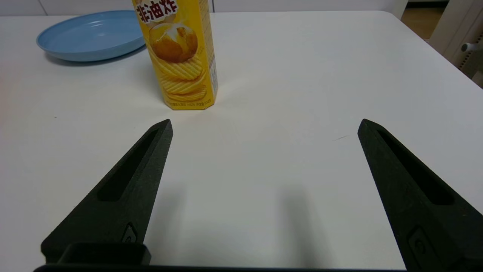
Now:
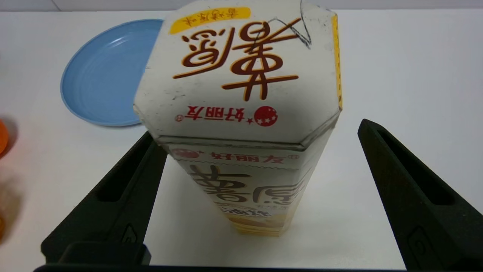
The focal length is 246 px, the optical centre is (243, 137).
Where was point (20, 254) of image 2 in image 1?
out of view
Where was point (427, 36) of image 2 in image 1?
[328, 22]
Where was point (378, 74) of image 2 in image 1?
[292, 37]
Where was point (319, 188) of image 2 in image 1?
[241, 86]
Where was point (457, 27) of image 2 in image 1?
[348, 19]
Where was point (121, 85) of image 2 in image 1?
[91, 45]
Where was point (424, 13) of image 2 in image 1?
[326, 13]
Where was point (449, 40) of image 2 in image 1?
[343, 24]
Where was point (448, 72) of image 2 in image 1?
[341, 36]
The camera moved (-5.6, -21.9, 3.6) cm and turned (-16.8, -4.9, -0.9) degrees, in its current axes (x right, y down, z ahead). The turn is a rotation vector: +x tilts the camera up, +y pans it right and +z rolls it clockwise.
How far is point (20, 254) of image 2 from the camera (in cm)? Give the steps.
Match in image 1: out of view, so can't triangulate
Estimated depth ≈ 25.7 cm
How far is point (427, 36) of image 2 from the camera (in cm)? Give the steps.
Match in image 1: (328, 22)
Lens distortion: small
With the camera's turn undone = (328, 22) rotated by (16.8, 4.9, 0.9) degrees = (378, -89)
Parallax in y = -89 - 36 = -125 px
Pixels from centre = -89 - 137 = -226 px
Depth = (focal length * move down - pixels from centre * move ahead) / parallax = (246 * (-21.9) - (-226) * 3.6) / (-125) = (-5387.4 - (-813.6)) / (-125) = -4573.8 / (-125) = 36.6 cm
